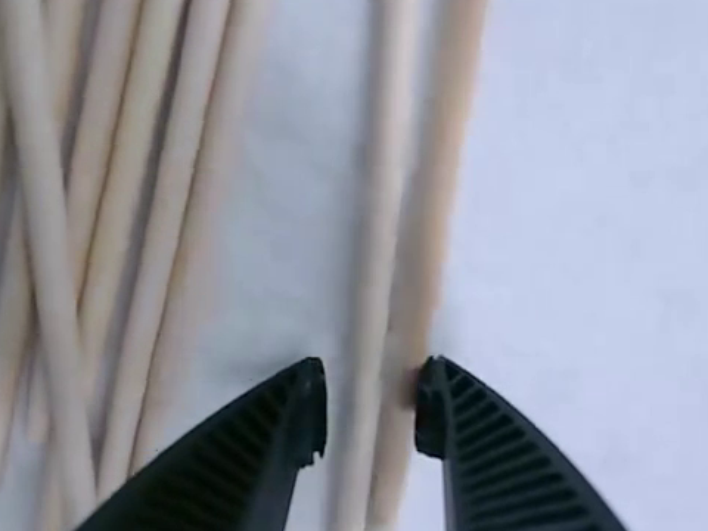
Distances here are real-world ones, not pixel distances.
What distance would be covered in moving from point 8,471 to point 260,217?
83mm

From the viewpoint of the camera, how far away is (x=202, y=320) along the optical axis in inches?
5.39

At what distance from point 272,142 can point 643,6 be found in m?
0.071

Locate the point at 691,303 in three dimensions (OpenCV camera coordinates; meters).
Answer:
(0.071, 0.008, 0.144)

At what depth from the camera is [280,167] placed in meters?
0.129

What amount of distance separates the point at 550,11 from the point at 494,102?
1.8 centimetres

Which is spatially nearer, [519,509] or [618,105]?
[519,509]

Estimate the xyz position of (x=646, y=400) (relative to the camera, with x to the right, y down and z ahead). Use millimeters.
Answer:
(65, 30, 151)

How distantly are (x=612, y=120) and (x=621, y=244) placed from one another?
0.026 meters

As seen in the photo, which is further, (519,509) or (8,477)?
(8,477)

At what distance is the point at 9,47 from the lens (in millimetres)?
114

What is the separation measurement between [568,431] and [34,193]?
0.402ft

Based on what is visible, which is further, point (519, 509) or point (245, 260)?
point (245, 260)

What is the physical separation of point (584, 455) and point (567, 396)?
0.017m

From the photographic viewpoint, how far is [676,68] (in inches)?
5.02

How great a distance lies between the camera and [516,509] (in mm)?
90

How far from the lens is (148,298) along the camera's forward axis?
0.129 m

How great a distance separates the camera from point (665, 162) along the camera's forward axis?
0.439 feet

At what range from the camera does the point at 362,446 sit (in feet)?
0.492

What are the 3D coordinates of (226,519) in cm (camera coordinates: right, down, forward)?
(-1.7, 3.5, 9.1)

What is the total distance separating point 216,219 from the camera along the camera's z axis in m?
0.130
